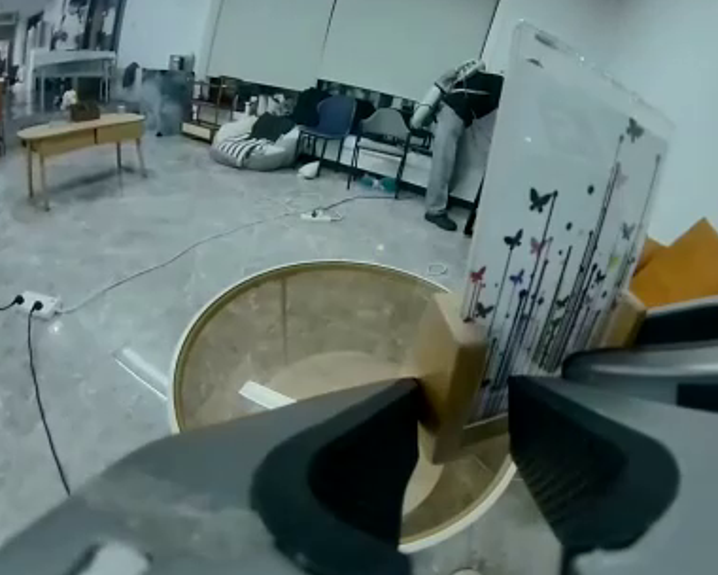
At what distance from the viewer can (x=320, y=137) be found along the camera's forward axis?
2.448 m

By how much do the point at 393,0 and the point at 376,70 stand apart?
0.737m

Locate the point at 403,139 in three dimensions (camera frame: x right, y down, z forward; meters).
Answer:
(0.353, -1.367, 2.401)

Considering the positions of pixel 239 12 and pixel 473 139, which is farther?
pixel 239 12

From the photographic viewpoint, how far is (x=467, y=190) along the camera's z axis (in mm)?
2376

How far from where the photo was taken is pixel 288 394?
0.702 meters

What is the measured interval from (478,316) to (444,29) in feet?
9.995

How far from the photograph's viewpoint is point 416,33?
79.54 inches

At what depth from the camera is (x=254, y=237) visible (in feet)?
5.206

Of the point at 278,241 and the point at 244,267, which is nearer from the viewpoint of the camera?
the point at 244,267

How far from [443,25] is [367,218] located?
6.585 feet

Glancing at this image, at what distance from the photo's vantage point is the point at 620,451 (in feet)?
0.173

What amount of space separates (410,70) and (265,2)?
2.005 m

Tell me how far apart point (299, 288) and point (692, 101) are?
1623 mm

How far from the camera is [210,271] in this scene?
130.8cm

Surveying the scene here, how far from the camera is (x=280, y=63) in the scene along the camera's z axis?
269.7 cm

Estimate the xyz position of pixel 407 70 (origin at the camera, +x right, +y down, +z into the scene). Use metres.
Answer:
(0.340, -2.067, 2.247)

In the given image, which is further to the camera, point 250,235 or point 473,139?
point 473,139

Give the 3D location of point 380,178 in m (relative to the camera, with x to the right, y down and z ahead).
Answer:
(0.178, -1.061, 2.695)

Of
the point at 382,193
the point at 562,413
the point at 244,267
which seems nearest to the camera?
the point at 562,413

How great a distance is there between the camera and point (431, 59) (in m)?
2.096

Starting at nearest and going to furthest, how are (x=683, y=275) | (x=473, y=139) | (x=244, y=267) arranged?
(x=683, y=275), (x=244, y=267), (x=473, y=139)

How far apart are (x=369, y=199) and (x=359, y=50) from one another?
1617 millimetres
